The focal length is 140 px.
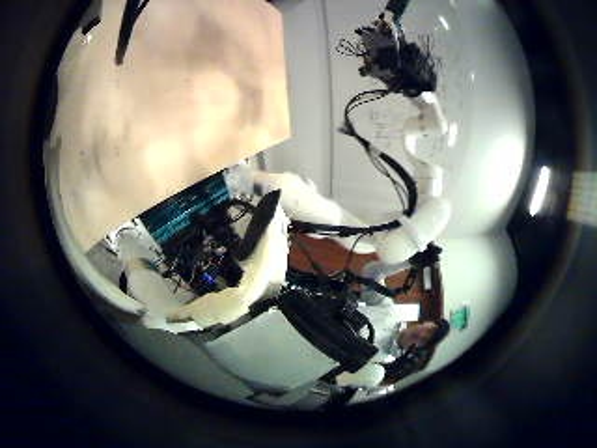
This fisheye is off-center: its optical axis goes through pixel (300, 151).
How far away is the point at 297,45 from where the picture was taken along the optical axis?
1.05m

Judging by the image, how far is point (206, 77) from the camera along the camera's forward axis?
33.4 centimetres

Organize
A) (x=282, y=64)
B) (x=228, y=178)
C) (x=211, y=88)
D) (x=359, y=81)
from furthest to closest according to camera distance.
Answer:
(x=359, y=81)
(x=282, y=64)
(x=228, y=178)
(x=211, y=88)

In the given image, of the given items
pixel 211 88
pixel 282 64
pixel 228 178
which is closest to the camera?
pixel 211 88

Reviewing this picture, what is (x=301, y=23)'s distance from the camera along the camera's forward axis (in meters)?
0.96

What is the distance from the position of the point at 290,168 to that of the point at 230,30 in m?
1.27

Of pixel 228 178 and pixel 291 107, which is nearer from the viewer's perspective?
pixel 228 178

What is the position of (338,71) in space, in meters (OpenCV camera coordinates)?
(0.298, -0.626, 0.998)

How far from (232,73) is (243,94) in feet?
0.28

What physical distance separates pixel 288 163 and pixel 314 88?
2.532 ft

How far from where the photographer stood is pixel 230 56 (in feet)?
1.29

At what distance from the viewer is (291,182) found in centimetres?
40.4

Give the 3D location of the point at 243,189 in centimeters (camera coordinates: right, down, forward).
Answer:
(-20.8, 13.8, 48.3)

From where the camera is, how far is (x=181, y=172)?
0.981 feet

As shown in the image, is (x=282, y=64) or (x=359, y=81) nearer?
(x=282, y=64)

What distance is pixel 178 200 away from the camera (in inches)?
12.65

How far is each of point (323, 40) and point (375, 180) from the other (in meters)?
1.26

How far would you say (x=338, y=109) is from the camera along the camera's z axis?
3.594ft

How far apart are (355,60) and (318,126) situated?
0.62 metres

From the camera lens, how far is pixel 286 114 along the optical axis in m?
0.78

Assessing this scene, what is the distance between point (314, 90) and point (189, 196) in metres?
1.11

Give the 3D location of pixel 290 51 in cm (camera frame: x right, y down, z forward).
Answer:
(-9.4, -89.1, 108.9)

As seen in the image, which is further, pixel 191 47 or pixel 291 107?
pixel 291 107
